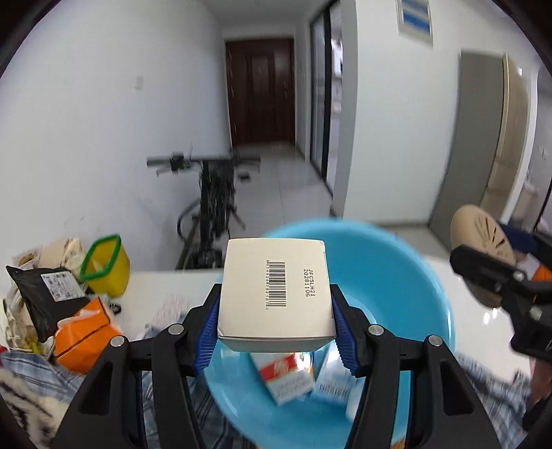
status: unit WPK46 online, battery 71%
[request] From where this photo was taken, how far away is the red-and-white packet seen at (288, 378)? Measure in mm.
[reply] Roughly 222 mm
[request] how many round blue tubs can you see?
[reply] Just one
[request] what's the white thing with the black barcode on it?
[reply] It's a white box with a barcode label, held in the gripper.
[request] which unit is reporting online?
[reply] WPK46
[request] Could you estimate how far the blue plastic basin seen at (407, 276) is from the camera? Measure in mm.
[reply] Roughly 257 mm
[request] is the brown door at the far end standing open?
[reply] No, the brown door looks closed.
